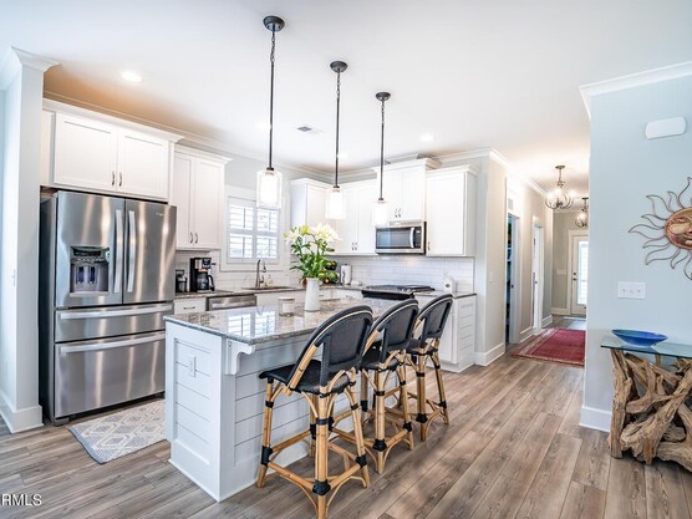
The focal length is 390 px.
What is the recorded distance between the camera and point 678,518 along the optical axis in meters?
2.07

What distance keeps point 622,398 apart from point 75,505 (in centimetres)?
345

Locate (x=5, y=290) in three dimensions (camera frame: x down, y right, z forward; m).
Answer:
(0.26, -2.80, 3.14)

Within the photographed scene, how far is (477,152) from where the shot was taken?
16.2 feet

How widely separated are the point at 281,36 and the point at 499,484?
3.12 meters

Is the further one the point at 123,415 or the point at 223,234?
the point at 223,234

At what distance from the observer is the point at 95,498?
6.92ft

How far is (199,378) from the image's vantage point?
7.36ft

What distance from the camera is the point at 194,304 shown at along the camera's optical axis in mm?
3889

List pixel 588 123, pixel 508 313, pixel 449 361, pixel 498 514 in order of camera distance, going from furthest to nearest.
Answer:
pixel 508 313
pixel 449 361
pixel 588 123
pixel 498 514

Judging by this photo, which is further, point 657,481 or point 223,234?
point 223,234

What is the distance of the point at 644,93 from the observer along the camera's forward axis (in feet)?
9.80

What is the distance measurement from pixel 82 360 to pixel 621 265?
4.35 m

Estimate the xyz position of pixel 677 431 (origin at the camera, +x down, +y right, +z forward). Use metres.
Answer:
(1.15, 2.23, 2.63)

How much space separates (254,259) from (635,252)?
415 centimetres

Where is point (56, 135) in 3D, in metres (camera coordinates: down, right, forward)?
(-1.02, -2.36, 3.11)

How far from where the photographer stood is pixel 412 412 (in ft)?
10.9

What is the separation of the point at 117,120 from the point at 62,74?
489 millimetres

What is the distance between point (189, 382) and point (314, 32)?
7.58 ft

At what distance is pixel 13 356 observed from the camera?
2943 mm

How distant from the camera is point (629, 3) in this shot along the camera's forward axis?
2.11 meters

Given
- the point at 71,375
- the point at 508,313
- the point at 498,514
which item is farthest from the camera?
the point at 508,313

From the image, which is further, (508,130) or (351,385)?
(508,130)
